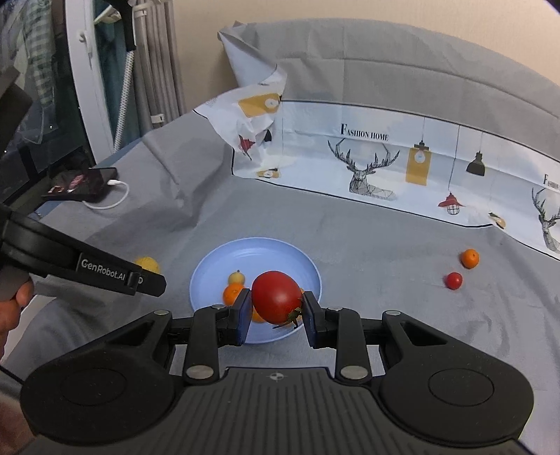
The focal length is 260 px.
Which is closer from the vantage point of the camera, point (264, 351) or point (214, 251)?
point (264, 351)

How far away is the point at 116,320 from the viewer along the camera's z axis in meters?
0.316

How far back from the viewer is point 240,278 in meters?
0.390

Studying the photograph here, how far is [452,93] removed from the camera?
469mm

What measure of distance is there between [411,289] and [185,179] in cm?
44.4

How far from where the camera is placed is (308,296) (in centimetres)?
12.7

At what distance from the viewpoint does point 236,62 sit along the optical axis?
2.054 feet

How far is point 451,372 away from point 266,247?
15.95 inches

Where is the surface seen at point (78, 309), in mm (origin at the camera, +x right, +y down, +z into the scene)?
(-283, 106, 281)

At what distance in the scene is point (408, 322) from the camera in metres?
0.080

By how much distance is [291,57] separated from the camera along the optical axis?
0.584m

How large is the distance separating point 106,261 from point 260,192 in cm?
49.3

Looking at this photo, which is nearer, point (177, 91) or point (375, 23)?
point (375, 23)

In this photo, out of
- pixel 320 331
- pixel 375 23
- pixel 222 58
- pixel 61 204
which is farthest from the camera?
pixel 222 58

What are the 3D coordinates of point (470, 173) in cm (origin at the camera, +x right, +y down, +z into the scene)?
(50.0, -15.7, 53.5)

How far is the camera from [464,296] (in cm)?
36.5

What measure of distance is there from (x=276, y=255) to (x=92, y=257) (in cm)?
33.8

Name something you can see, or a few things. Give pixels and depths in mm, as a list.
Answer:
- big red tomato (277,296): 129 mm
